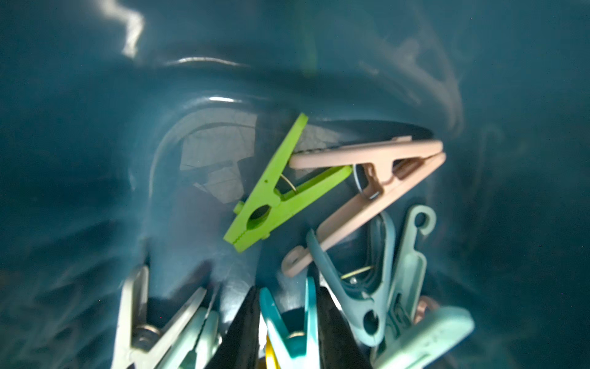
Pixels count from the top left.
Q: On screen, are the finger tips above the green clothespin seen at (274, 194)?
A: No.
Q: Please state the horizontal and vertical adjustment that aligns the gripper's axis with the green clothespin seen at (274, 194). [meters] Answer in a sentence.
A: To center the green clothespin seen at (274, 194) on the tool axis, the gripper moves 0.006 m to the left and 0.048 m up.
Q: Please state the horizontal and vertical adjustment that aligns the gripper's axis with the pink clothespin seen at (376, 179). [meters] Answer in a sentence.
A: To center the pink clothespin seen at (376, 179) on the tool axis, the gripper moves 0.033 m to the right and 0.053 m up.
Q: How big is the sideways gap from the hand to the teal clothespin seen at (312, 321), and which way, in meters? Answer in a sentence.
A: The arm's lateral step to align the jaws with the teal clothespin seen at (312, 321) is 0.009 m to the right.
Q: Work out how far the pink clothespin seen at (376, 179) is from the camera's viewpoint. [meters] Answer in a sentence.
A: The depth of the pink clothespin seen at (376, 179) is 0.079 m.
